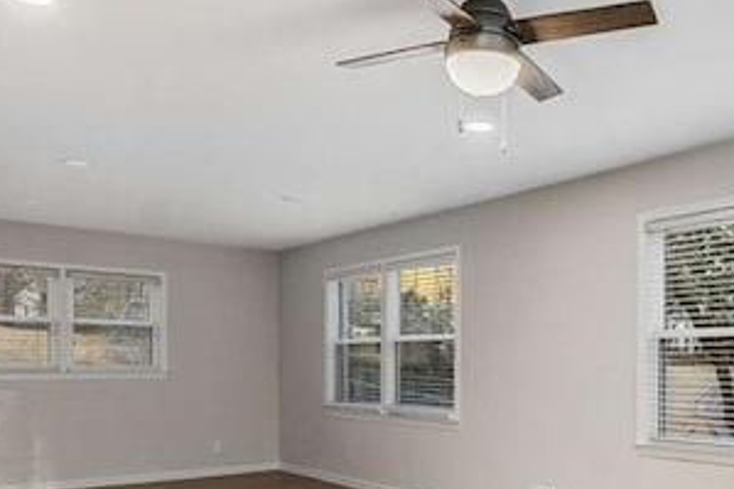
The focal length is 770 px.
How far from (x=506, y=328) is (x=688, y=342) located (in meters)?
1.53

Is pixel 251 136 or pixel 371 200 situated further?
pixel 371 200

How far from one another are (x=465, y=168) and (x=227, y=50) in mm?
1951

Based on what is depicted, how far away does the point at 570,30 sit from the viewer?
235cm

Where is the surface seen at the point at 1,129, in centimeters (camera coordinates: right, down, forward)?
(-188, -57, 466)

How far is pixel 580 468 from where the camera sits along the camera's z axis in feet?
15.4

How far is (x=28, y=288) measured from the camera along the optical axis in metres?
7.62

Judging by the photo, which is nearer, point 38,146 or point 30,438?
point 38,146

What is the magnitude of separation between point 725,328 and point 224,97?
286 centimetres

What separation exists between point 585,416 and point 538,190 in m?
1.61

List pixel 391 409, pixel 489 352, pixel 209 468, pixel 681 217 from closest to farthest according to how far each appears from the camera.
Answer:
pixel 681 217, pixel 489 352, pixel 391 409, pixel 209 468

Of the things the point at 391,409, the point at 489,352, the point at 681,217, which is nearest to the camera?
the point at 681,217

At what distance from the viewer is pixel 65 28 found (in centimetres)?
325

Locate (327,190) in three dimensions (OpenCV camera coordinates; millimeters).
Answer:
(-240, -358, 5676)

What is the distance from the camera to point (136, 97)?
13.1 feet

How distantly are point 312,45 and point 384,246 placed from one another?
3839mm

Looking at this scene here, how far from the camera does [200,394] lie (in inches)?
323

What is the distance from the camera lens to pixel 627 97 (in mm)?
3502

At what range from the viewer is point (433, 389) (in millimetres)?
6371

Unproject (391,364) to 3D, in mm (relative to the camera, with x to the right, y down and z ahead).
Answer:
(235, 1087, 6891)

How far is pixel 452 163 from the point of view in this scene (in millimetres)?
4807

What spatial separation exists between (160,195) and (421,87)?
307 centimetres
